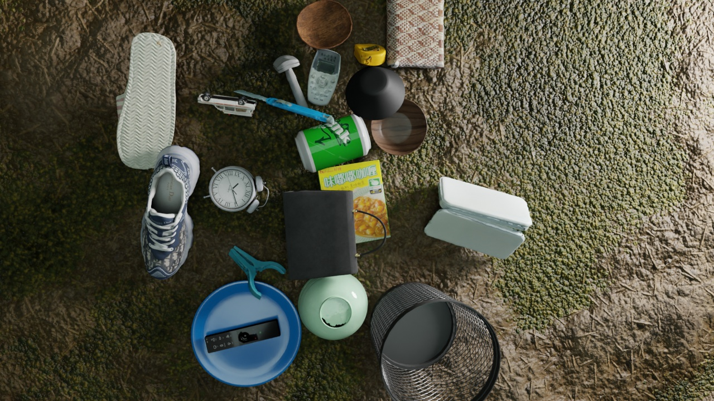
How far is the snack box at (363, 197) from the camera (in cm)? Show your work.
Opposite edges: (348, 163), (360, 242)
True size across the view ~ 16.9 cm
Size in pixels = sqrt((360 - 348)**2 + (242 - 163)**2) = 80 px
Focal length ~ 510 px
Depth = focal length * true size / size in pixels = 510 * 16.9 / 80 = 107.7 cm
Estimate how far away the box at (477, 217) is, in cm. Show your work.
Opposite edges: (438, 195), (532, 223)
True size across the view ~ 21.2 cm
Size in pixels = sqrt((532 - 438)**2 + (223 - 195)**2) = 98 px
Depth = focal length * true size / size in pixels = 510 * 21.2 / 98 = 110.3 cm
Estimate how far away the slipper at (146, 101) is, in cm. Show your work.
Opposite edges: (149, 32), (144, 169)
True size across the view ~ 26.8 cm
Size in pixels = sqrt((149 - 144)**2 + (169 - 32)**2) = 137 px
Depth = focal length * true size / size in pixels = 510 * 26.8 / 137 = 99.8 cm
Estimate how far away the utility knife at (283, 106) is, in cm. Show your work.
Opposite edges: (236, 90), (333, 120)
True size across the view ~ 20.3 cm
Size in pixels = sqrt((333 - 236)**2 + (120 - 90)**2) = 102 px
Depth = focal length * true size / size in pixels = 510 * 20.3 / 102 = 101.5 cm
